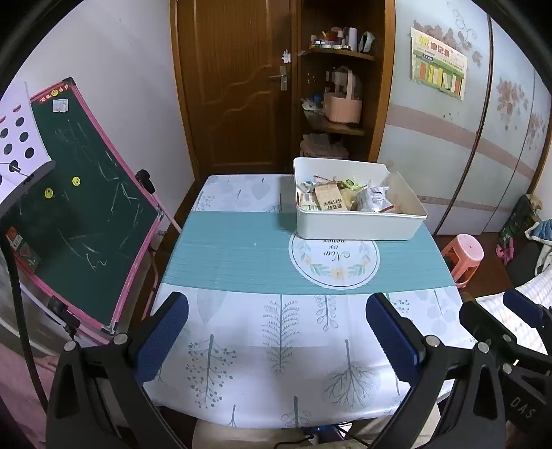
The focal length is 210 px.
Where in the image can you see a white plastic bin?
(359, 226)

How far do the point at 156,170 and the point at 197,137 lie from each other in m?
0.562

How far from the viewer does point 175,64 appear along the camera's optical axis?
1065 millimetres

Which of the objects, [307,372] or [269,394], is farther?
[307,372]

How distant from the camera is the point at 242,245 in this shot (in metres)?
0.465

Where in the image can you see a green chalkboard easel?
(79,207)

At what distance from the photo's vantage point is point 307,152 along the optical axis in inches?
49.95

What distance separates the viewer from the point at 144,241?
2.133ft

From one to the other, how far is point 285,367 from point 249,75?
1637 millimetres

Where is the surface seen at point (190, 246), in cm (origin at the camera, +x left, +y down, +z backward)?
(19.4, 2.7, -46.5)

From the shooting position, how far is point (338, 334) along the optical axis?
319 millimetres

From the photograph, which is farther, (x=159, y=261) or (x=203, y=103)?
(x=203, y=103)

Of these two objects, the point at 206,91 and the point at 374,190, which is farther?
the point at 206,91

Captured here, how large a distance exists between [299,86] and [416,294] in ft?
4.836

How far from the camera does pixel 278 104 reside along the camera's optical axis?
1.364 m

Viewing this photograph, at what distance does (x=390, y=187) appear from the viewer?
1.901ft

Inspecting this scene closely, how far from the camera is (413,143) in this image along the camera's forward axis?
89.9 centimetres

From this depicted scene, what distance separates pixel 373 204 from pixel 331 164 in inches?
8.11

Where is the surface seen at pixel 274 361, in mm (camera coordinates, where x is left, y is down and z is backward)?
(-1, 199, -291)
